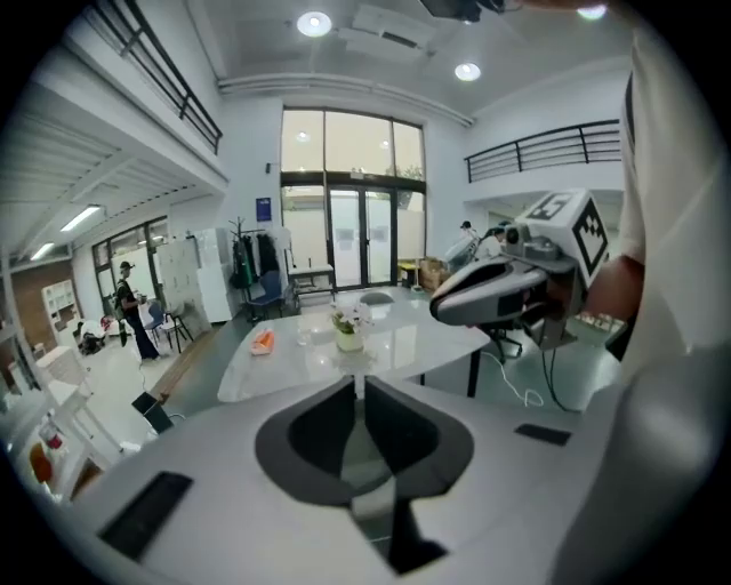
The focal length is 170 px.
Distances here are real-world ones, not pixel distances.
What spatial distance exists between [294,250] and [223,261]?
1407mm

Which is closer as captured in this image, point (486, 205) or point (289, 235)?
point (289, 235)

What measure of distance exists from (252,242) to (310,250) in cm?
120.1

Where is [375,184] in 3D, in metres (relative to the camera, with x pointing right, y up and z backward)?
(0.270, 2.489, -3.574)

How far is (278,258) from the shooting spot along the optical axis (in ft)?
9.57

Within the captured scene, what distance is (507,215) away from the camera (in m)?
4.85

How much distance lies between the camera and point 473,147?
3.52 m

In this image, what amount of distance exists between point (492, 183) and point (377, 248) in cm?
347.9

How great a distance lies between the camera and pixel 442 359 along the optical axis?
0.60 m

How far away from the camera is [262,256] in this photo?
2.76 metres

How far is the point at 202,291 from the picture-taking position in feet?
7.89

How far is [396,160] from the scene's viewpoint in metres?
3.63

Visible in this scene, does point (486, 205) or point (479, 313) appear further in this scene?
point (486, 205)

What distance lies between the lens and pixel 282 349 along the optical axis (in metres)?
0.71

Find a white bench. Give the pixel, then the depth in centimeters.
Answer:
[281, 363], 61.5 centimeters

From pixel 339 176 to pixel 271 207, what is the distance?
158.4cm

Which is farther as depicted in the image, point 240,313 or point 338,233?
point 338,233

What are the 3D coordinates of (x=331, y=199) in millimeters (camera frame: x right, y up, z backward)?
(-683, 2029, -3441)
